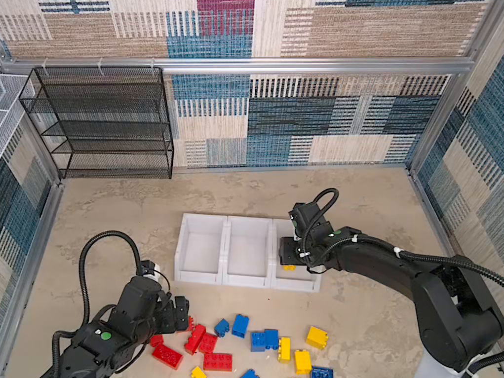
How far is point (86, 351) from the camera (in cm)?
56.1
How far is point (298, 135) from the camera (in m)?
1.175
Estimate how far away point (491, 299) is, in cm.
50.4
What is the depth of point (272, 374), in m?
0.829
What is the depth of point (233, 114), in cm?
111.1
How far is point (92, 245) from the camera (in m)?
0.661
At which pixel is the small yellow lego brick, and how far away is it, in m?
(199, 376), 0.817 m
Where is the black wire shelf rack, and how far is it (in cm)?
(93, 122), 111.3 cm
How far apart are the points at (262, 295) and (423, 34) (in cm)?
76.1
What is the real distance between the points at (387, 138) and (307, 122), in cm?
27.4
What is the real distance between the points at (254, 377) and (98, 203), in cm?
68.2
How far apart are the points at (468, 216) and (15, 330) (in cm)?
121.3
